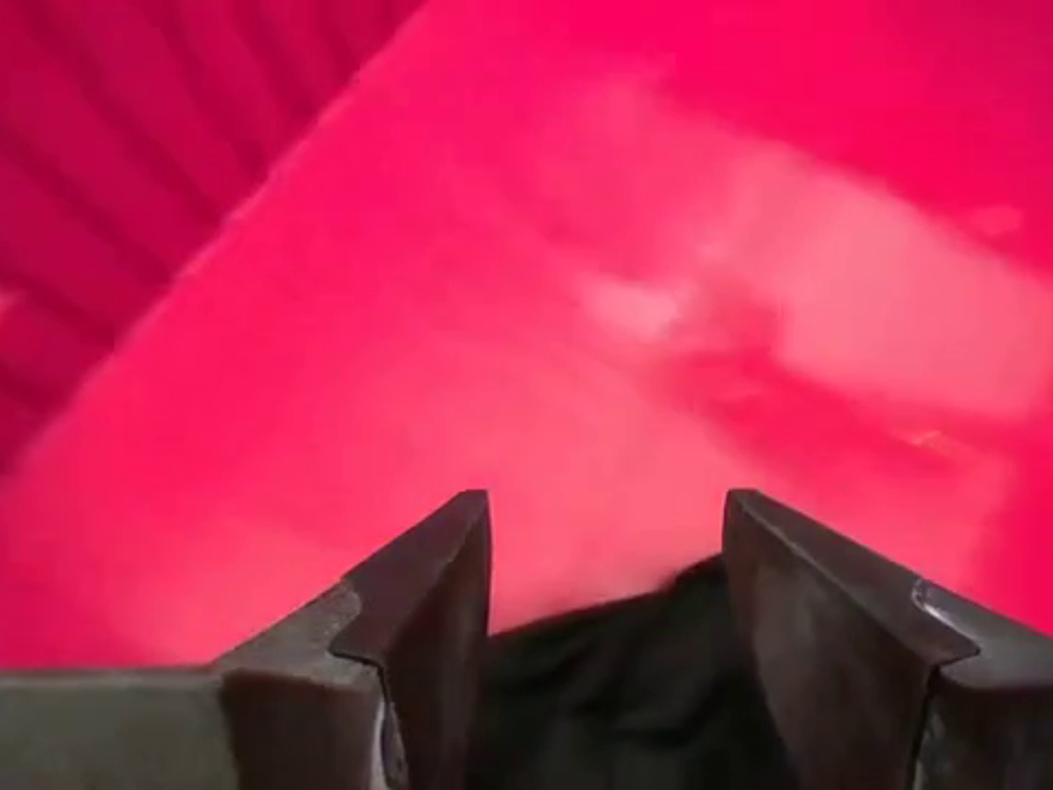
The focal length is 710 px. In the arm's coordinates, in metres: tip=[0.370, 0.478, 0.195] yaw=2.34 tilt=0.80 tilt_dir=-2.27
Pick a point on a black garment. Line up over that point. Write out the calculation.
Black garment: at (619, 670)
Going straight down, the gripper lands at: (620, 634)
Gap right in the image ≈ -0.001 m
Gap up in the image ≈ -0.011 m
Image right, in the arm's axes = (cos(yaw), sin(yaw)) = (cos(2.34), sin(2.34)) = (-0.696, 0.718)
Image up, in the arm's axes = (-sin(yaw), cos(yaw)) = (-0.718, -0.696)
Move = gap right * image right + gap up * image up = -0.001 * (-0.696, 0.718) + (-0.011) * (-0.718, -0.696) = (0.009, 0.007) m
Goal = tip + move = (0.370, 0.478) + (0.009, 0.007) = (0.379, 0.485) m
Length of the move = sqrt(0.009^2 + 0.007^2) = 0.011 m
Already lined up (within 0.02 m)? 0.011 < 0.02, so yes
